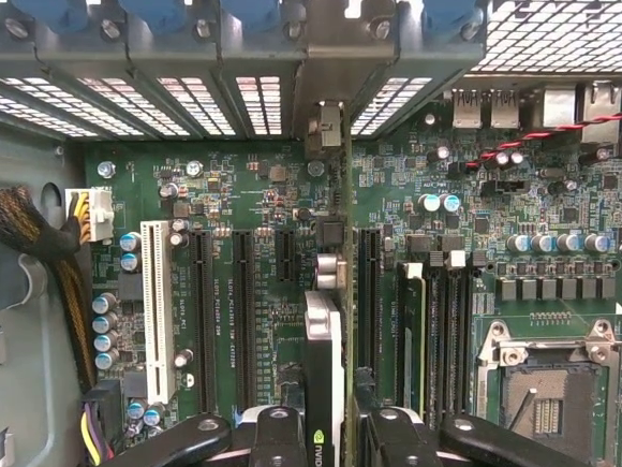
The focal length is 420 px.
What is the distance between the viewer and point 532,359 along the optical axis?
21.6 centimetres

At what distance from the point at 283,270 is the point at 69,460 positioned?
0.134 meters

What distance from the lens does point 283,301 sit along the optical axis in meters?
0.210

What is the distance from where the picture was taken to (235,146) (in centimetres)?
20.5

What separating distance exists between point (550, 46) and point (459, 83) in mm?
41

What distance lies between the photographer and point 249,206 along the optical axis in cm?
20.7

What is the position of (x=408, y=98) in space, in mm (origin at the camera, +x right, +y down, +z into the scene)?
(30, -42, 134)

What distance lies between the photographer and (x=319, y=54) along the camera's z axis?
0.098m

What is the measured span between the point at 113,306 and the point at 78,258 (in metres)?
0.029

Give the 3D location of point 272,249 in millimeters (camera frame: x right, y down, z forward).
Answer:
(-19, 8, 208)

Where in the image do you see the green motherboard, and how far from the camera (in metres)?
[254,199], 0.207 metres

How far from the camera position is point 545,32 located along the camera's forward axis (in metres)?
0.135

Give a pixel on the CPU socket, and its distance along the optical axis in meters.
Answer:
(544, 396), 0.218 meters

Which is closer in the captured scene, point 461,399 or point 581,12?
point 581,12

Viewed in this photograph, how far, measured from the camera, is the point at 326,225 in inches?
6.09

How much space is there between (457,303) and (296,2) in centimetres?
16.5

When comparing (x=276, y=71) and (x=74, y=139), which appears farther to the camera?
(x=74, y=139)

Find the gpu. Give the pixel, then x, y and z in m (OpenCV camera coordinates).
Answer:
(326,341), at (0.005, 0.034, 0.133)

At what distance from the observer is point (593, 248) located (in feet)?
0.695

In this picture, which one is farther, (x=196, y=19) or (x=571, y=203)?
(x=571, y=203)
